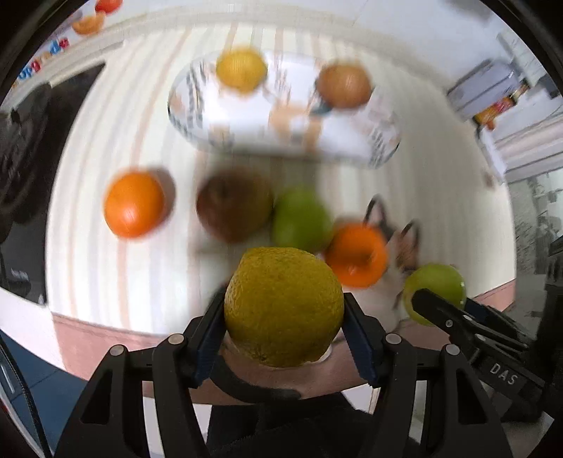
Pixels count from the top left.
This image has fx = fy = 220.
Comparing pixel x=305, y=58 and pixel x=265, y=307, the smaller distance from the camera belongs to pixel x=265, y=307.
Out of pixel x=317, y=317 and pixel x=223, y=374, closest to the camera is pixel x=317, y=317.
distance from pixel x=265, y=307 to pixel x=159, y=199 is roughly 14.7 centimeters
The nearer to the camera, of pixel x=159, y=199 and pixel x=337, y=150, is pixel x=159, y=199.
